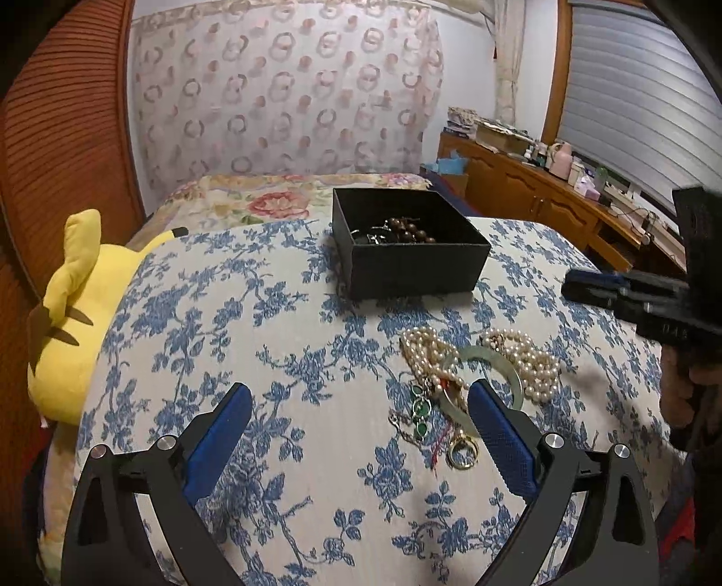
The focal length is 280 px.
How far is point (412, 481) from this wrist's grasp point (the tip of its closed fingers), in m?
0.07

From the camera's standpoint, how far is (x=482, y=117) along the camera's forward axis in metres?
1.58

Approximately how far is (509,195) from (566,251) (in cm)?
136.6

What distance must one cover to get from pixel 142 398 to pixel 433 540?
216 millimetres

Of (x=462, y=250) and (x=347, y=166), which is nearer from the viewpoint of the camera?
(x=462, y=250)

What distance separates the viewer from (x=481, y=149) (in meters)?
1.59

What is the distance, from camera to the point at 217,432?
0.252ft

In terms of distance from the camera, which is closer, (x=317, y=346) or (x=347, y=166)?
(x=317, y=346)

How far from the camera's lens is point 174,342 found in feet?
0.63

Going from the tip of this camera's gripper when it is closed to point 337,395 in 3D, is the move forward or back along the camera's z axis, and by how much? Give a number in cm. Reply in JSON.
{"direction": "forward", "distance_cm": 4.7}

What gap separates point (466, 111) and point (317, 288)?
2425mm

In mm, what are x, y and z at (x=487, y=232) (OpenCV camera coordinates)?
(190, -111, 375)

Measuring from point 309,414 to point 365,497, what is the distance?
64 millimetres

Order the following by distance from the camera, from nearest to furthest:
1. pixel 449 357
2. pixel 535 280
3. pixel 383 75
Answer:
pixel 449 357 < pixel 535 280 < pixel 383 75

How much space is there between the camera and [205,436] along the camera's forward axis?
0.07 metres

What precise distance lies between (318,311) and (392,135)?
2144mm

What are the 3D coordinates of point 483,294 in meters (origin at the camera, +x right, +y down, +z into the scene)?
(0.128, -0.013, 0.269)

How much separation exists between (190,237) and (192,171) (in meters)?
1.90

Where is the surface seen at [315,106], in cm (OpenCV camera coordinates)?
(-32.4, -143.9, 159.9)

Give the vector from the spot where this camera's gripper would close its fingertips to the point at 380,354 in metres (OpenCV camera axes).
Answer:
(0.015, 0.001, 0.075)

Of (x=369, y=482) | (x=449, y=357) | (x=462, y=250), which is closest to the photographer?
(x=369, y=482)

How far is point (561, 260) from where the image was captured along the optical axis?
35.1 cm

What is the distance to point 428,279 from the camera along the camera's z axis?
0.24 m

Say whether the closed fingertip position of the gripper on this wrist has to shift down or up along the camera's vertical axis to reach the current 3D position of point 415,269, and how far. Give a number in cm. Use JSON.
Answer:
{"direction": "up", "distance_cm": 6.6}

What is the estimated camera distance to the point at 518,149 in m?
1.42

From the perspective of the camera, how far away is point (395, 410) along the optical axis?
0.17 metres
